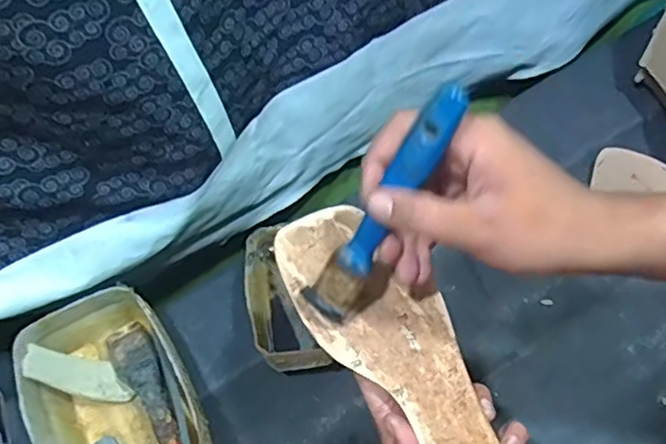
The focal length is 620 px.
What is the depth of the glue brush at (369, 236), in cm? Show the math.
Edges: (465, 89), (321, 313)
Actual span across the line of sight: about 14.8 cm
Apparent span = sqrt((465 - 321)^2 + (313 - 89)^2) = 266 px
Distance from the camera = focal length * actual span / apparent span = 620 * 14.8 / 266 = 34.5 cm
